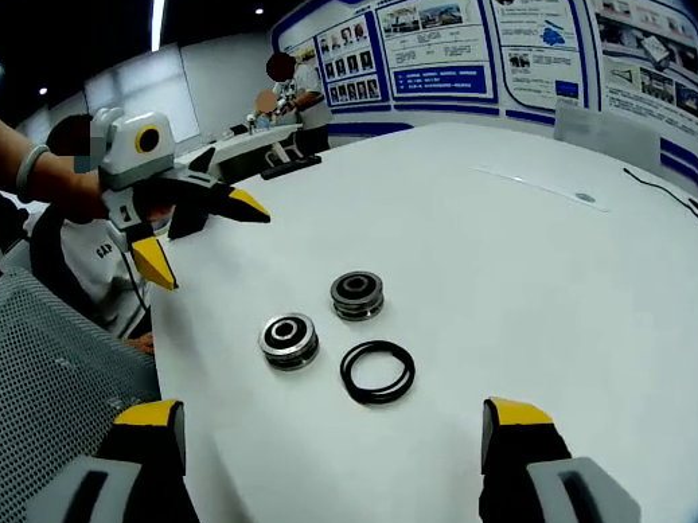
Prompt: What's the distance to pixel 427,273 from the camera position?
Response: 25.5 cm.

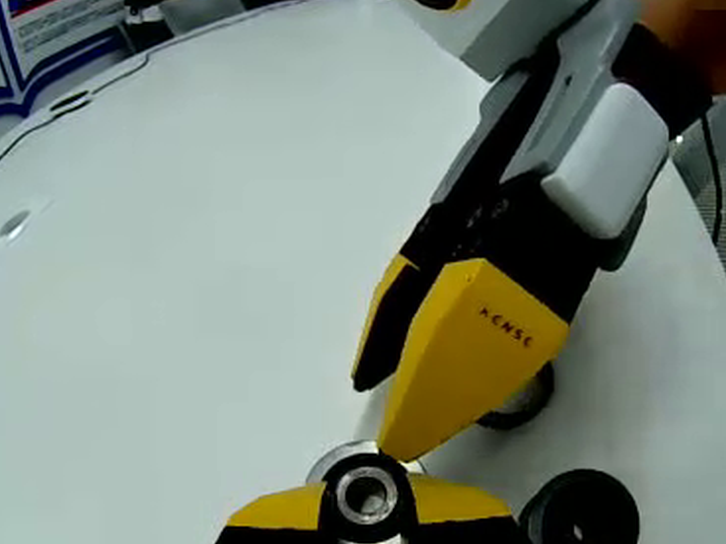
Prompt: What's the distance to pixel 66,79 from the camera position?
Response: 168.3 cm.

